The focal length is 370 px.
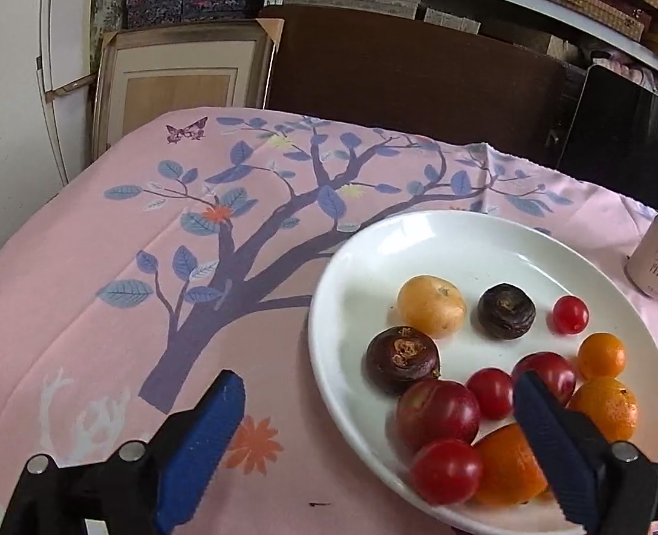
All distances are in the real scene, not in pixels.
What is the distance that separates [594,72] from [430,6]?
51.3cm

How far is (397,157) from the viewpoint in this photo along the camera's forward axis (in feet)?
1.368

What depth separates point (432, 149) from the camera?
443 mm

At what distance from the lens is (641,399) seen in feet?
0.581

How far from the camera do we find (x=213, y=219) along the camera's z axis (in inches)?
12.20

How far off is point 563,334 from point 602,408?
9.7cm

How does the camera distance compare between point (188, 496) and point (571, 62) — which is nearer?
point (188, 496)

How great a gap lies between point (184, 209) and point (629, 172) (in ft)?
3.682

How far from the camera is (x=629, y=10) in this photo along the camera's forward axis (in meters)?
0.655

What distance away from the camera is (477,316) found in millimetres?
245

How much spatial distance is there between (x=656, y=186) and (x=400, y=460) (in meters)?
1.189

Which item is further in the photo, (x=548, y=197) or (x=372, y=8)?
(x=372, y=8)

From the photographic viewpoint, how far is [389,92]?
0.946m

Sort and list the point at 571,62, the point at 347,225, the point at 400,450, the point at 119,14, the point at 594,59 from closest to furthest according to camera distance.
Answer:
the point at 400,450
the point at 347,225
the point at 594,59
the point at 571,62
the point at 119,14

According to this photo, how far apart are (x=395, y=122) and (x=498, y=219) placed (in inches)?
31.00

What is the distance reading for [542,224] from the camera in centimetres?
35.6

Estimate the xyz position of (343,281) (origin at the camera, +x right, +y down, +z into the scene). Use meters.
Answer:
(0.009, 0.008, 0.232)

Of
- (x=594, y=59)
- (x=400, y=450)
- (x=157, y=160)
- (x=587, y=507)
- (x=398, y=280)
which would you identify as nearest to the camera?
(x=587, y=507)

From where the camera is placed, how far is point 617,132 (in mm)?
749

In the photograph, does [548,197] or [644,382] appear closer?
[644,382]

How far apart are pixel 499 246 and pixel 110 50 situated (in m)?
1.313

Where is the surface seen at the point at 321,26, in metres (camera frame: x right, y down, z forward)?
(-0.042, -0.671, 0.885)

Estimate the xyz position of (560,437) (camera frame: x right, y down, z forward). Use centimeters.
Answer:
(5.6, 4.3, 7.2)
